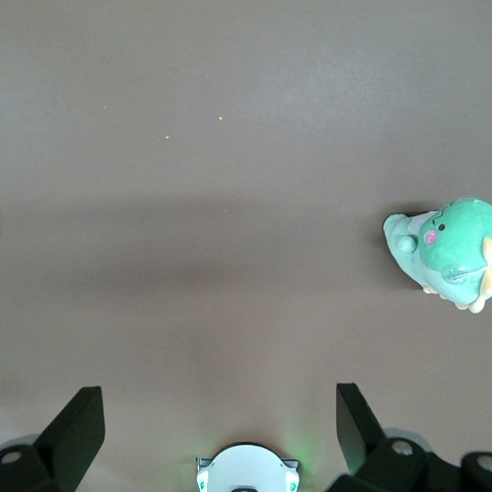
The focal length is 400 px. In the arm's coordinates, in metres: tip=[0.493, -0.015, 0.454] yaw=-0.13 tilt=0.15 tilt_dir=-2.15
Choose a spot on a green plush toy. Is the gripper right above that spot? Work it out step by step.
Green plush toy: pixel (456, 250)
Spot straight below the gripper: (255, 212)
Gap right in the picture ~ 0.228 m
Gap up in the picture ~ -0.017 m
Picture right, in the arm's axes = (cos(yaw), sin(yaw)) = (cos(-0.13), sin(-0.13)) = (0.992, -0.130)
Picture up, in the arm's axes = (-sin(yaw), cos(yaw)) = (0.130, 0.992)
Move = gap right * picture right + gap up * picture up = 0.228 * (0.992, -0.130) + (-0.017) * (0.130, 0.992) = (0.224, -0.047) m
New position = tip + move = (0.493, -0.015) + (0.224, -0.047) = (0.717, -0.062) m
Distance to move = sqrt(0.224**2 + (-0.047)**2) = 0.229 m
Lined up (within 0.02 m)? 0.229 >= 0.02, so no
